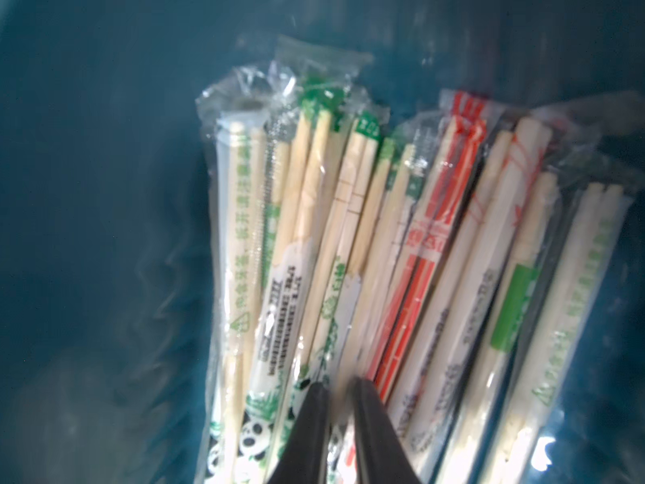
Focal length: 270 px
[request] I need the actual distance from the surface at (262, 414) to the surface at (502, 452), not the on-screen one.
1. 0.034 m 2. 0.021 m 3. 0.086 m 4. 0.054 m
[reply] 3
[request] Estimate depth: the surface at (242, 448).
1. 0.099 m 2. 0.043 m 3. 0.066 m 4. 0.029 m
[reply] 1
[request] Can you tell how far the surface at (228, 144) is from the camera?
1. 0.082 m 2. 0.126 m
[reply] 1
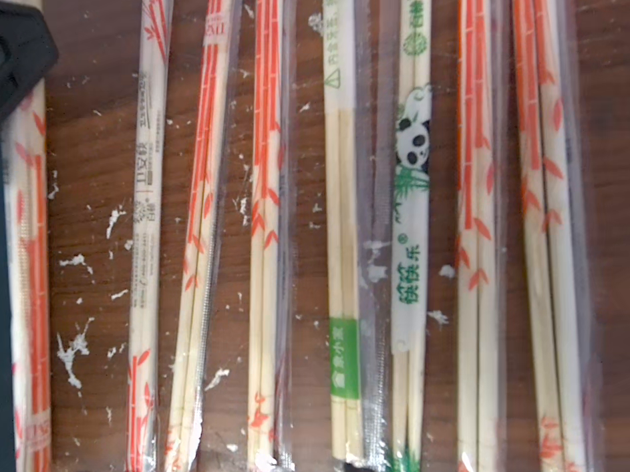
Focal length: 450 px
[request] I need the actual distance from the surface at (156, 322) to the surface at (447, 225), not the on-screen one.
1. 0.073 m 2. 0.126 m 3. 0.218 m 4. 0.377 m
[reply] 2
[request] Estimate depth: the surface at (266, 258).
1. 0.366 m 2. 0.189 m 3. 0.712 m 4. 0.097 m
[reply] 2
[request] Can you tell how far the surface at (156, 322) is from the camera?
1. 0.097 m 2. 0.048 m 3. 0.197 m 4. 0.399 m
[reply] 3
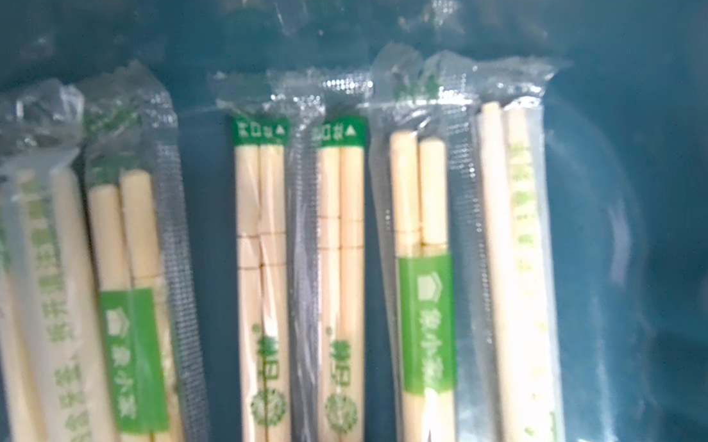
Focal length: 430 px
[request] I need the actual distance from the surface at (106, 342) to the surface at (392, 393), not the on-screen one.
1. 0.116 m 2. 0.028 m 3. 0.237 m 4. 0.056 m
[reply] 4
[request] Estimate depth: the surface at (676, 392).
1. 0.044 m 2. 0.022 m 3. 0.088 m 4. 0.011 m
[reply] 3
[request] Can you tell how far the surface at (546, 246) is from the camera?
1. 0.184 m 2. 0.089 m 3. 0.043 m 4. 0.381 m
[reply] 2
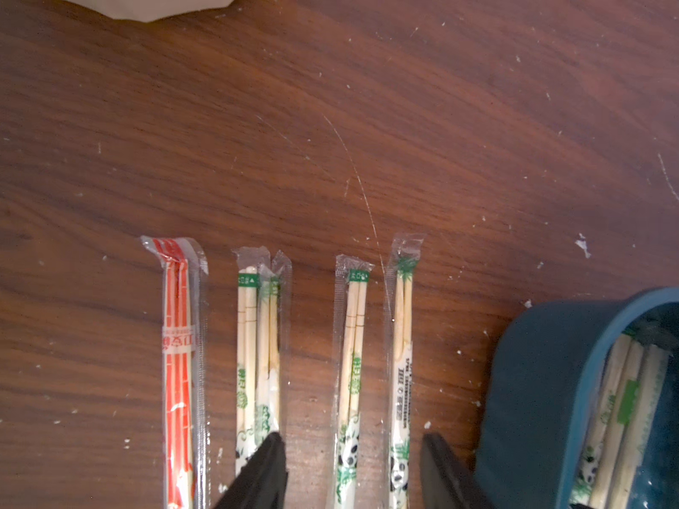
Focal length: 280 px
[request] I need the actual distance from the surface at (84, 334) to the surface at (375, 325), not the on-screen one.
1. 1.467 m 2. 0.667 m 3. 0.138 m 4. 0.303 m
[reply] 3
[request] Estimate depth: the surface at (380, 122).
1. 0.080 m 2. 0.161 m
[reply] 2
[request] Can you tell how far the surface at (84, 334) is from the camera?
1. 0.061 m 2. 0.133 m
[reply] 2
